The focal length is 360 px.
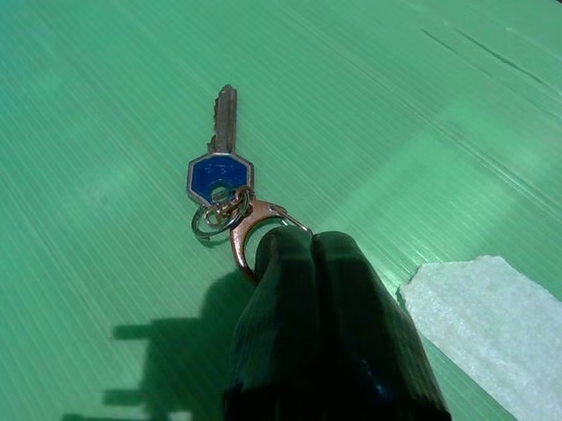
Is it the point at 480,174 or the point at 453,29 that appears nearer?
the point at 480,174

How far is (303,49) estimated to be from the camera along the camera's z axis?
16.2cm

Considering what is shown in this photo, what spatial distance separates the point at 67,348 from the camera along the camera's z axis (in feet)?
0.376

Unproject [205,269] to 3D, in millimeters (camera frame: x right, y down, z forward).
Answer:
(-26, 20, 121)

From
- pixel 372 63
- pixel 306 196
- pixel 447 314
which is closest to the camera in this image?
pixel 447 314

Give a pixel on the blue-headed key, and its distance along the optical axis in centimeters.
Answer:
[221, 158], 13.2 centimeters

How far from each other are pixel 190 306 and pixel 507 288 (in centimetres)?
10.2

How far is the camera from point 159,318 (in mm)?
116

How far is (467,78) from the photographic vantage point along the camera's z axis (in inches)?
6.05

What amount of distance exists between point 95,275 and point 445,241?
12.2 cm

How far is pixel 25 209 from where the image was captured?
136mm

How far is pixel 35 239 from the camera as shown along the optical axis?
0.428ft

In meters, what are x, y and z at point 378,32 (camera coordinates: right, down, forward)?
(0.044, -0.081, 0.164)

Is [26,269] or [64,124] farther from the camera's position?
[64,124]

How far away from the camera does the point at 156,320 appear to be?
0.116 meters

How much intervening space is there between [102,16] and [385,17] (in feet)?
0.452

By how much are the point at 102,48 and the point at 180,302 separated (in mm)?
129

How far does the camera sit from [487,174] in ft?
0.443
